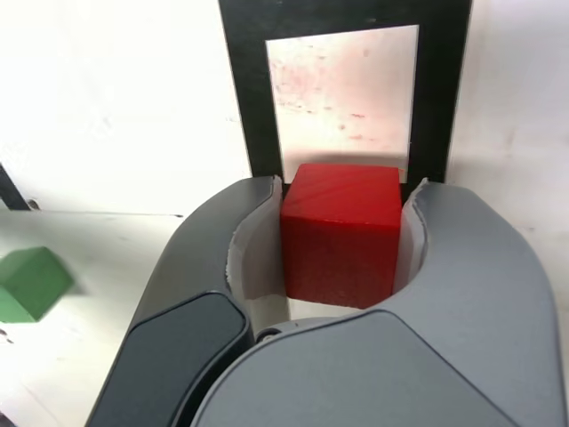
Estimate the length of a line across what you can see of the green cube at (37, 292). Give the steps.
Real span: about 5.4 cm
Opposite edges: (37, 247), (37, 321)
Span in the image = 321 - 247 = 74 px
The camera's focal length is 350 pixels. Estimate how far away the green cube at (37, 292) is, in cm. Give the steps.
Distance from the camera = focal length * real span / span in the image = 350 * 5.4 / 74 = 25.5 cm
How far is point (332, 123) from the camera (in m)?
0.16
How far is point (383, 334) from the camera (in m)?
0.06
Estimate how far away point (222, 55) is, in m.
0.15
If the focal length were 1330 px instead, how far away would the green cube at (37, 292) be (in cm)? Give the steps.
Distance from the camera = focal length * real span / span in the image = 1330 * 5.4 / 74 = 97.1 cm
